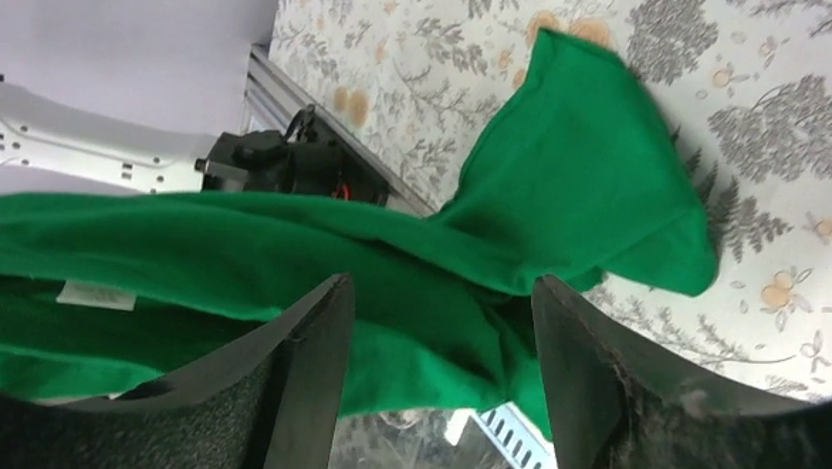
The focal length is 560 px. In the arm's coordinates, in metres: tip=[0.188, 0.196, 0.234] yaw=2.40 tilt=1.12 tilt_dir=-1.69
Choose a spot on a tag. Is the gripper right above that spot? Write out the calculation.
Tag: pixel (75, 293)
Going straight down, the gripper lands at: (771, 226)
Error right in the picture ≈ -0.184 m
Error up in the picture ≈ -0.025 m
Picture right, in the arm's axes = (cos(yaw), sin(yaw)) = (cos(2.40), sin(2.40)) = (-0.737, 0.675)
Picture up, in the arm's axes = (-sin(yaw), cos(yaw)) = (-0.675, -0.737)
Move = error right * picture right + error up * picture up = -0.184 * (-0.737, 0.675) + (-0.025) * (-0.675, -0.737) = (0.152, -0.106) m
Goal = tip + move = (0.188, 0.196) + (0.152, -0.106) = (0.340, 0.090) m
Length of the move = sqrt(0.152^2 + (-0.106)^2) = 0.185 m
Lined up (within 0.02 m)? 0.185 >= 0.02, so no
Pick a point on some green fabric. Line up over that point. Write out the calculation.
Green fabric: pixel (574, 192)
Going straight down, the gripper lands at: (771, 226)
Error right in the picture ≈ -0.112 m
Error up in the picture ≈ 0.017 m
Picture right, in the arm's axes = (cos(yaw), sin(yaw)) = (cos(2.40), sin(2.40)) = (-0.737, 0.675)
Picture up, in the arm's axes = (-sin(yaw), cos(yaw)) = (-0.675, -0.737)
Move = error right * picture right + error up * picture up = -0.112 * (-0.737, 0.675) + 0.017 * (-0.675, -0.737) = (0.071, -0.088) m
Goal = tip + move = (0.188, 0.196) + (0.071, -0.088) = (0.259, 0.108) m
Length of the move = sqrt(0.071^2 + (-0.088)^2) = 0.113 m
Lined up before the move (within 0.02 m)? 0.113 >= 0.02, so no
